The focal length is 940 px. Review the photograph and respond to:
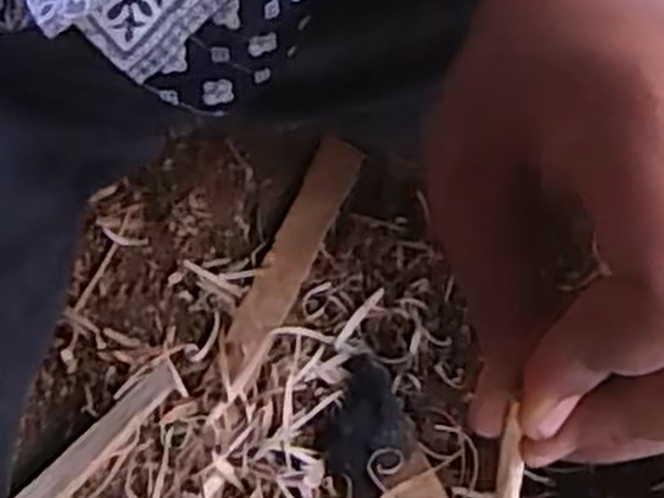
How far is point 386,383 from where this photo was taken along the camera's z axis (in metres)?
0.420

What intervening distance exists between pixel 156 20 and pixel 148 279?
176 mm

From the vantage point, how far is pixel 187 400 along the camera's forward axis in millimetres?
420

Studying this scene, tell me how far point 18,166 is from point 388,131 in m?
0.196

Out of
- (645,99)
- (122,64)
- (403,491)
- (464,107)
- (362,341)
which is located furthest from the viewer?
(362,341)

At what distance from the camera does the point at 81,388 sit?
42.7 centimetres

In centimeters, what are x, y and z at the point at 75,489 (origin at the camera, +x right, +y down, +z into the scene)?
(-11.0, 10.3, 40.4)

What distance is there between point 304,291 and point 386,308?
0.039 metres

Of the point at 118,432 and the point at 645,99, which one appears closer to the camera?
the point at 645,99

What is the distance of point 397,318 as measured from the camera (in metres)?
0.435

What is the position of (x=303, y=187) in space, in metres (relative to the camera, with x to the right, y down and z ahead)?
(-0.014, -0.029, 0.458)

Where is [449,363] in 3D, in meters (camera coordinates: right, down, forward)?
(0.054, 0.053, 0.432)

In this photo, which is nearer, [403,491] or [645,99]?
[645,99]

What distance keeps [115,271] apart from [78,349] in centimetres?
4.0

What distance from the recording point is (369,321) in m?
0.434

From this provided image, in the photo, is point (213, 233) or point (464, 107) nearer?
point (464, 107)

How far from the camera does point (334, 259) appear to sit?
0.447 m

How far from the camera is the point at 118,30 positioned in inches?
11.43

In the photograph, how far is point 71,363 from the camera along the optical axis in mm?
430

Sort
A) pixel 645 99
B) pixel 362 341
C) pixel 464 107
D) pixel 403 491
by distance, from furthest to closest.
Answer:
pixel 362 341, pixel 403 491, pixel 464 107, pixel 645 99

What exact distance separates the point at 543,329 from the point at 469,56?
8.3 cm

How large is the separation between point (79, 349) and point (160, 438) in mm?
56

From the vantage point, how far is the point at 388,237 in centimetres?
45.1
